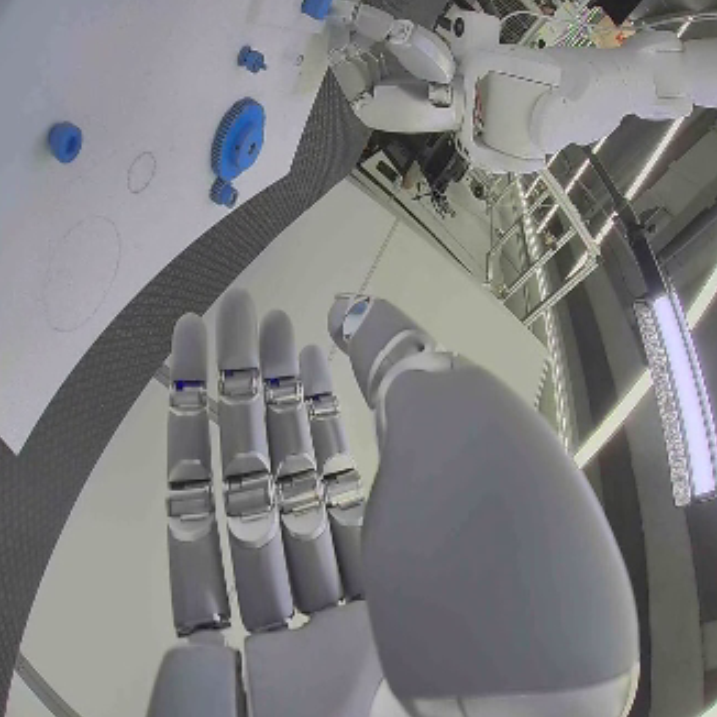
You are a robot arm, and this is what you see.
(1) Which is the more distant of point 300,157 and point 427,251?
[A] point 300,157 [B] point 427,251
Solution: B
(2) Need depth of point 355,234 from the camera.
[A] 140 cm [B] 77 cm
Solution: A
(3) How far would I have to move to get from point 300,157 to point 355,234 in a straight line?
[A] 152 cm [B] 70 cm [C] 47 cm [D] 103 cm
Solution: D
